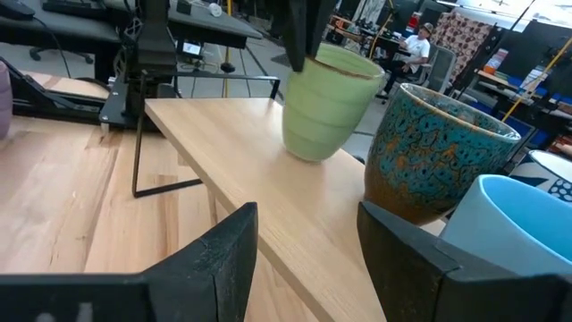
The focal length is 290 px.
L/R offset to the green mug at (326,102) from the tips, in centimeters? No need to be exact. Answer in JSON. Count right as positive.
=> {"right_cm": 3}
To aim at the green mug at (326,102), must I shift up or down in what my camera sees? Answer in JSON.
=> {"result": "up"}
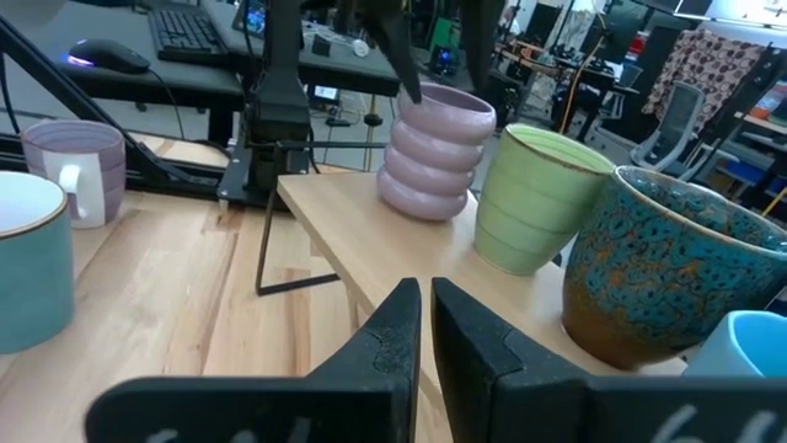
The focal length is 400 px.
L/R offset to the ribbed purple mug at (433,150) from the tips, in centimeters? No need to be exact. Answer in JSON. Positive means right.
=> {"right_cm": 3}
